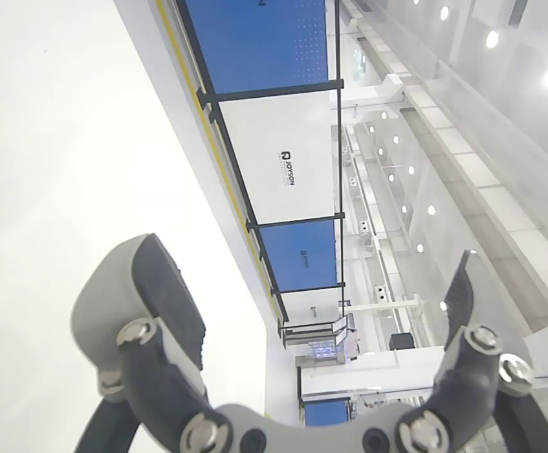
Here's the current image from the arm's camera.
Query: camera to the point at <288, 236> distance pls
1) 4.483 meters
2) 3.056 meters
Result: 2
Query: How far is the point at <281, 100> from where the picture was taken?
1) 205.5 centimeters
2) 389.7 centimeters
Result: 1
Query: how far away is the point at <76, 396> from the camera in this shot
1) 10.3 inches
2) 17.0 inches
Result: 1
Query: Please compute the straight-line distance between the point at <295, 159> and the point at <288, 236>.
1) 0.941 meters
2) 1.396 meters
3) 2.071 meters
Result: 1
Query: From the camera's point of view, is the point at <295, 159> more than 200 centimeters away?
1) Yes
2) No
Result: 1
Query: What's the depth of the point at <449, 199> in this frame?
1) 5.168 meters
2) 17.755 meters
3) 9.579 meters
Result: 1
